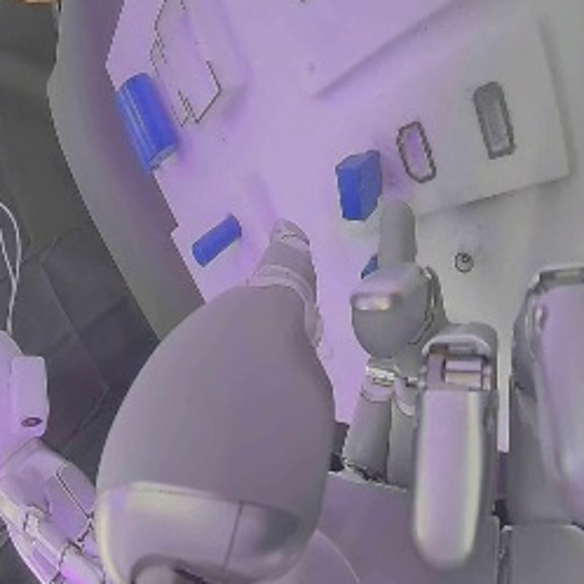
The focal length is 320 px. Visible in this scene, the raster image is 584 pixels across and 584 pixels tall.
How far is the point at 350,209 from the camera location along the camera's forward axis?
136 millimetres

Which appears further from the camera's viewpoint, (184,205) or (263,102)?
(184,205)

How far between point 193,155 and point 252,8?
0.123 metres

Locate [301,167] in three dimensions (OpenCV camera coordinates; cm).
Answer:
(0.5, -5.9, 18.4)

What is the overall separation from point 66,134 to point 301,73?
1.737ft

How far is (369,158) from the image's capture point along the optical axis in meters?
0.136

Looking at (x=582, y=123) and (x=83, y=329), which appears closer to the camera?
(x=582, y=123)

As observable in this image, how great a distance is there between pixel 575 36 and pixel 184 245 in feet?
1.089

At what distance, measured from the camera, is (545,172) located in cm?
9.4

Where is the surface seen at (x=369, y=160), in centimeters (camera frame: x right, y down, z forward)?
(3.4, -4.8, 13.6)

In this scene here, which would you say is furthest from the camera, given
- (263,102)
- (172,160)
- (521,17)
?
(172,160)

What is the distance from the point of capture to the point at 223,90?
17.8cm

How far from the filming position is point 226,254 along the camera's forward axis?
0.281 m

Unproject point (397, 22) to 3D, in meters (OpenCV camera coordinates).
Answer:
(0.041, -0.088, 0.107)

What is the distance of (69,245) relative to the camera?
37.09 inches

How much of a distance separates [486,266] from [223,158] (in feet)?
0.610

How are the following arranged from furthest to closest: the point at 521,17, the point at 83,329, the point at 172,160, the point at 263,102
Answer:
1. the point at 83,329
2. the point at 172,160
3. the point at 263,102
4. the point at 521,17

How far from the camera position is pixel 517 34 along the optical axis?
0.080 metres

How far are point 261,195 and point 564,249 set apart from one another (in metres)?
0.183

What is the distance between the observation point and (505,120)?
3.83 inches

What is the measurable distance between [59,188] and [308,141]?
1.054 meters

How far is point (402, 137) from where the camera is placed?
13.2 cm

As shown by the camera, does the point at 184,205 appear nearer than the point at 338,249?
No
